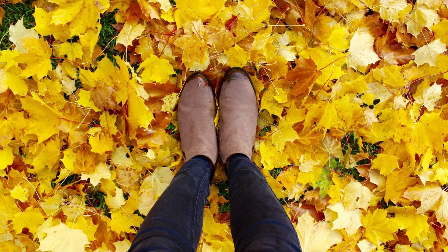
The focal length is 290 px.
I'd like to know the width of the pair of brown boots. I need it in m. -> 0.201m.
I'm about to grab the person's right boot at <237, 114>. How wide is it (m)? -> 0.094m.
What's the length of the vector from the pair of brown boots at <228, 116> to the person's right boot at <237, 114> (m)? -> 0.023m.
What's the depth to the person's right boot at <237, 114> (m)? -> 0.722m.
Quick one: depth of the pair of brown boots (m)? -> 0.729m.
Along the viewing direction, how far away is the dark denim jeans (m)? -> 0.513m.
